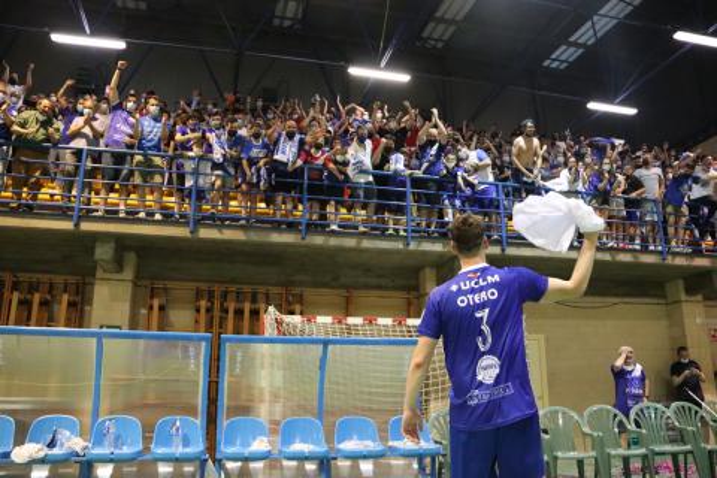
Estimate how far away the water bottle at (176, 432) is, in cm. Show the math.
Opposite edges: (175, 417), (177, 453)
Actual size ≈ 33.1 cm
Apparent size = √((177 − 175)² + (453 − 417)²) = 36 px
Focal length ≈ 600 px
Depth = focal length × actual size ÷ apparent size = 600 × 33.1 ÷ 36 = 551.7 cm
